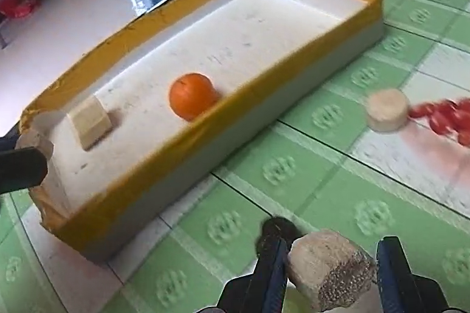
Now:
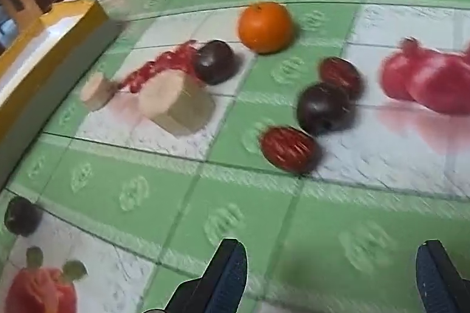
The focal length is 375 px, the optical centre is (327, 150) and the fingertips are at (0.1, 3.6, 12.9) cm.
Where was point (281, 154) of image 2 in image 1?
out of view
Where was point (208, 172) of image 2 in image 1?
out of view
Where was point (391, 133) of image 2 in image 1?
out of view
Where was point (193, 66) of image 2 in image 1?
out of view
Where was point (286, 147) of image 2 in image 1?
out of view
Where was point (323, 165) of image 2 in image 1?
out of view
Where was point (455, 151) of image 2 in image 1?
out of view
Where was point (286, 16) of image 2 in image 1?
out of view
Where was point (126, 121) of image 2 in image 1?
[436, 169]
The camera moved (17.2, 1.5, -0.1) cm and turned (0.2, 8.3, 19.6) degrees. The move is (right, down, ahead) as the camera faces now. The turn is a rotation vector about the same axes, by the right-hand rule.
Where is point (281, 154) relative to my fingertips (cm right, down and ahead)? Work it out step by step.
Same point in image 1: out of view, so can't triangulate
Estimated depth: about 16.9 cm
Right of the camera = (x - centre x) * depth / focal length = (281 - 327) * 16.9 / 375 = -2.1 cm
Down from the camera = (y - centre y) * depth / focal length = (154 - 150) * 16.9 / 375 = 0.2 cm
From the fingertips = (right, down, depth) - fingertips = (-2.1, 0.2, 16.9) - (0.1, 3.6, 12.9) = (-2.2, -3.4, 4.0) cm
Is that point where the fingertips would close? no
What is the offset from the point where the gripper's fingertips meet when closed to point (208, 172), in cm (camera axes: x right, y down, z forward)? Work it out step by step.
Same point in image 1: out of view, so can't triangulate
Estimated depth: about 18.9 cm
Right of the camera: about -6.2 cm
Down from the camera: about 1.2 cm
From the fingertips = (right, down, depth) - fingertips = (-6.2, 1.2, 18.9) - (0.1, 3.6, 12.9) = (-6.3, -2.4, 6.0) cm
Is that point where the fingertips would close? no
